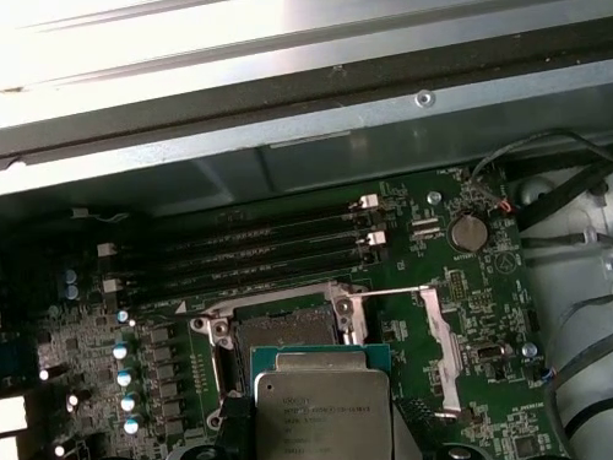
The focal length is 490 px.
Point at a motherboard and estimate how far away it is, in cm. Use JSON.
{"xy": [148, 313], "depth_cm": 27.8}
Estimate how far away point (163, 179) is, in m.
0.20
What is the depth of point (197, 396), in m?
0.27
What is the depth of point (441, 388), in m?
0.27
